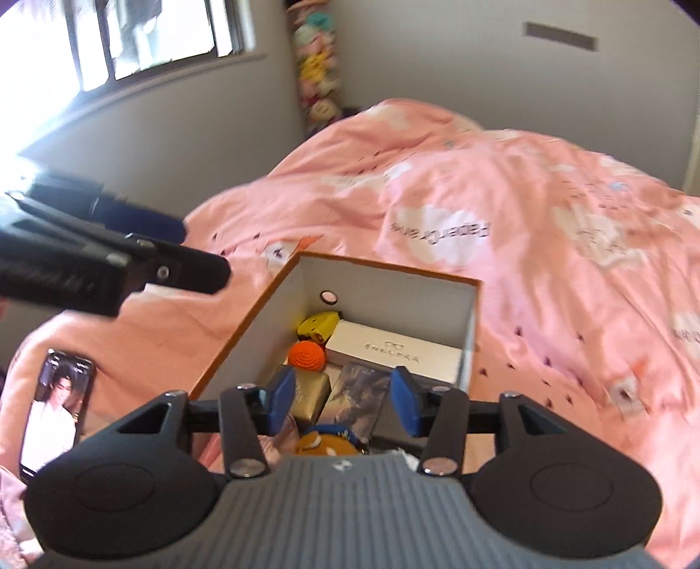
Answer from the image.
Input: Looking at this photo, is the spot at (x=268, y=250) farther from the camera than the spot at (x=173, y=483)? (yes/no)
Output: yes
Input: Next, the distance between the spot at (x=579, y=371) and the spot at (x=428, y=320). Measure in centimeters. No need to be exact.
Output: 22cm
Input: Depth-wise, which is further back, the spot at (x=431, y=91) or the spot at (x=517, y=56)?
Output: the spot at (x=431, y=91)
